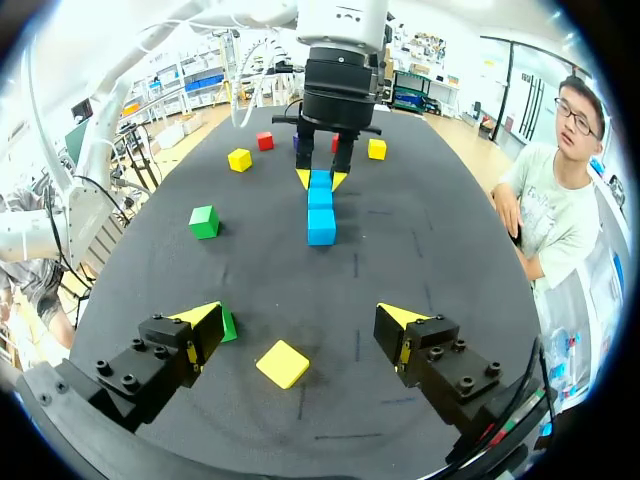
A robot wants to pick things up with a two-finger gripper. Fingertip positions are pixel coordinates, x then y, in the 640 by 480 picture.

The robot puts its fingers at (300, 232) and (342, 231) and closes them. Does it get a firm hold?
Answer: Yes

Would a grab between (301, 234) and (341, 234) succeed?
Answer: Yes

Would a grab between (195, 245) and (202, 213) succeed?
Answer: Yes

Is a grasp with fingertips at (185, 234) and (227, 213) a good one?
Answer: Yes

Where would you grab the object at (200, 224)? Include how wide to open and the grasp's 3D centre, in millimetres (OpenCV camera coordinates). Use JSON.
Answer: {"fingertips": [[183, 233], [232, 221]], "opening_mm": 73, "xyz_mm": [-133, -7, 262]}

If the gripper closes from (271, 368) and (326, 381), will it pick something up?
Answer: No

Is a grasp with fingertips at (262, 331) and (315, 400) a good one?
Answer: Yes

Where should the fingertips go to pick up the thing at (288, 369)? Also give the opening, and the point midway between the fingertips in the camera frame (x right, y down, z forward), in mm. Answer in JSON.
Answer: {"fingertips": [[263, 347], [311, 385]], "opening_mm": 53, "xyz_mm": [-17, 114, 153]}

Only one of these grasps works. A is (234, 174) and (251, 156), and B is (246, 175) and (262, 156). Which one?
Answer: A

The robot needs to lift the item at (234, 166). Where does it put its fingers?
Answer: [[223, 167], [259, 160]]

